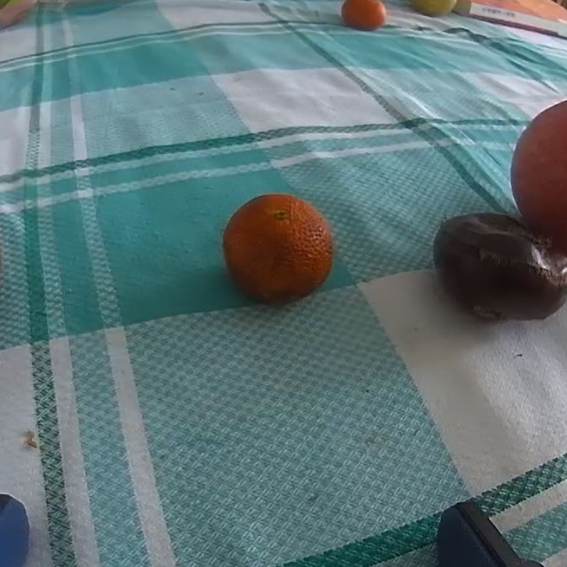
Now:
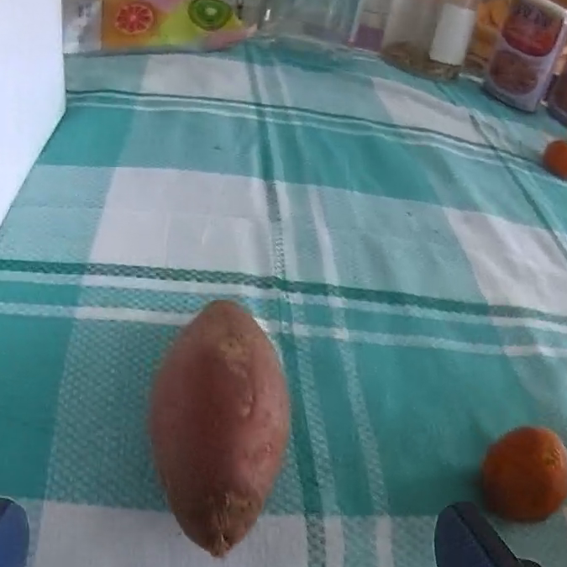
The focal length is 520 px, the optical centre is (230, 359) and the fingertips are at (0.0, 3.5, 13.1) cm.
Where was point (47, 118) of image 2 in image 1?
out of view
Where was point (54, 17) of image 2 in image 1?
out of view
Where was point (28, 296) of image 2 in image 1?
out of view
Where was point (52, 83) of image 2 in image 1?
out of view
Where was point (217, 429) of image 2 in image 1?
out of view
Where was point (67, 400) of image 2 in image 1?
out of view
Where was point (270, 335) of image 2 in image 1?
[14, 213]
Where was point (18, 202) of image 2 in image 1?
out of view
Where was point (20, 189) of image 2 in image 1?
out of view
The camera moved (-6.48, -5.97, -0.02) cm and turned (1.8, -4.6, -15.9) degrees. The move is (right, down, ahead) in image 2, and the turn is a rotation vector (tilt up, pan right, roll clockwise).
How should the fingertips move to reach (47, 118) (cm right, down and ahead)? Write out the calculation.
In image 1: out of view, so can't triangulate
Estimated depth ≈ 25.1 cm
Right of the camera ≈ -10.0 cm
Down from the camera ≈ -13.2 cm
Offset = (right, down, depth) - fingertips = (-10.0, -13.2, 25.1) - (0.0, 3.5, 13.1) = (-10.0, -16.7, 12.0) cm
Between the fingers? no
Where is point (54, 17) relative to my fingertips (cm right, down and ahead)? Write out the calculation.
In image 1: out of view, so can't triangulate
Estimated depth ≈ 22.0 cm
Right of the camera ≈ -9.3 cm
Down from the camera ≈ -18.1 cm
Offset = (right, down, depth) - fingertips = (-9.3, -18.1, 22.0) - (0.0, 3.5, 13.1) = (-9.3, -21.6, 8.9) cm
Between the fingers? no
